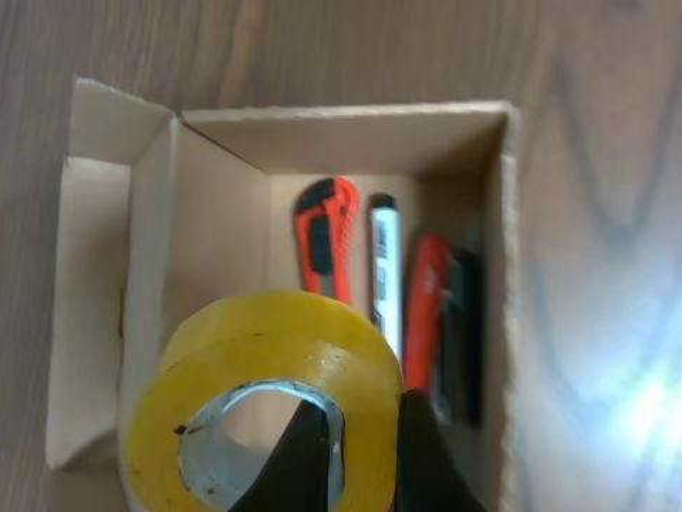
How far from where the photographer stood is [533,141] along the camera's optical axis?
26.0cm

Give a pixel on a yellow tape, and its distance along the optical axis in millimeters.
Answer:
(266, 373), 84 millimeters

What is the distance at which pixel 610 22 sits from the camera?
0.254 meters

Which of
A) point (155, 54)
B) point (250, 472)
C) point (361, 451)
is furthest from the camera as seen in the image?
point (155, 54)

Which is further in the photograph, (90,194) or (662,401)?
(90,194)

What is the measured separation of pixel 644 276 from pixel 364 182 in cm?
16.3

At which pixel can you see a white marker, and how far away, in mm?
(382, 270), 258 mm

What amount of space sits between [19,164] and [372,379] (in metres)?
0.363

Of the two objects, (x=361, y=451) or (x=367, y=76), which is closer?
(x=361, y=451)

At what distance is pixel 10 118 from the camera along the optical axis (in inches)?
13.54

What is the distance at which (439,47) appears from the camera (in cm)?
27.5

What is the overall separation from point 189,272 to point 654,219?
24.4 cm

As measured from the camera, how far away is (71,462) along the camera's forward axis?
318 mm

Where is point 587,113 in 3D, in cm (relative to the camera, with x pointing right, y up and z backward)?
(13.9, 8.0, -25.5)

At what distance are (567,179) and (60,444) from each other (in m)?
0.368

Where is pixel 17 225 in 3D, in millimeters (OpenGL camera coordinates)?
(-234, 22, -337)

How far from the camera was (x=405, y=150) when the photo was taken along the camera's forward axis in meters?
0.222

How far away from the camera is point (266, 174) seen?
28.5 centimetres

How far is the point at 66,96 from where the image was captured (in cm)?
33.4

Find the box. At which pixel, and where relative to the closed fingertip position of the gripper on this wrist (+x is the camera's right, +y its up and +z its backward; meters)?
[347, 127], offset (0.001, 0.088, -0.101)
